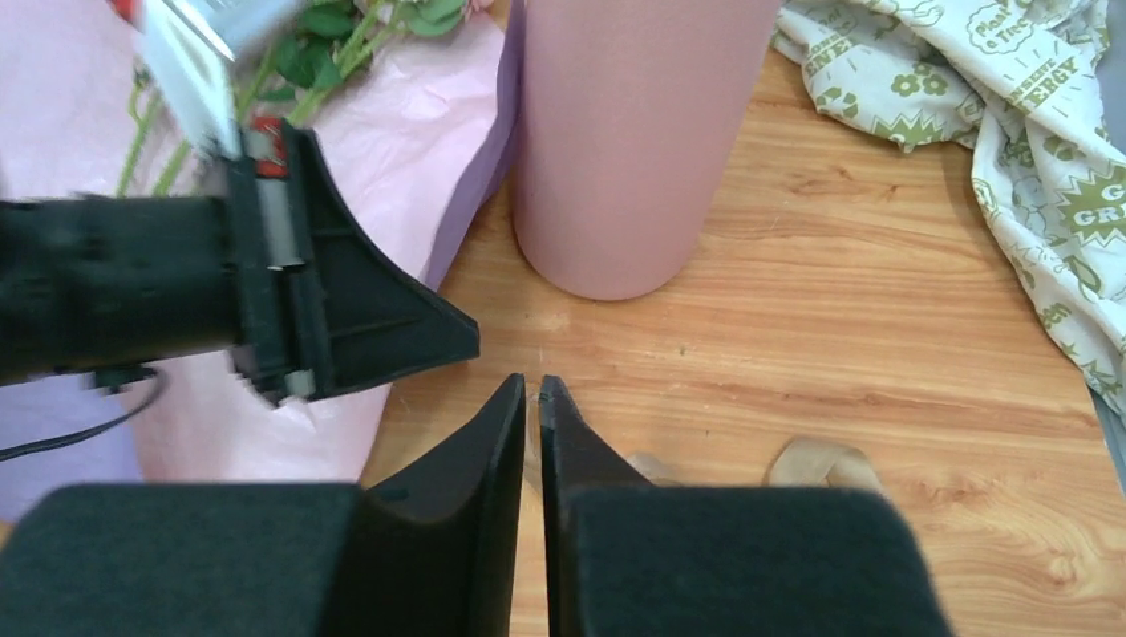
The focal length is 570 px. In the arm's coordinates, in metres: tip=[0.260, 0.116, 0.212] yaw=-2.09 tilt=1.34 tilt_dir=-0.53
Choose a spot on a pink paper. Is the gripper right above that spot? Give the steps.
Pink paper: pixel (404, 129)
Going straight down, the gripper lands at: (538, 508)
Gap right in the picture ~ -0.107 m
Gap up in the picture ~ 0.276 m
Picture right, in the arm's axes = (cos(yaw), sin(yaw)) = (cos(-2.09), sin(-2.09)) = (-0.496, -0.868)
Picture up, in the arm's axes = (-sin(yaw), cos(yaw)) = (0.868, -0.496)
Move = gap right * picture right + gap up * picture up = -0.107 * (-0.496, -0.868) + 0.276 * (0.868, -0.496) = (0.293, -0.044) m
Goal = tip + move = (0.260, 0.116) + (0.293, -0.044) = (0.553, 0.072) m
Length of the move = sqrt(0.293**2 + (-0.044)**2) = 0.296 m
Lined up (within 0.02 m)? 0.296 >= 0.02, so no
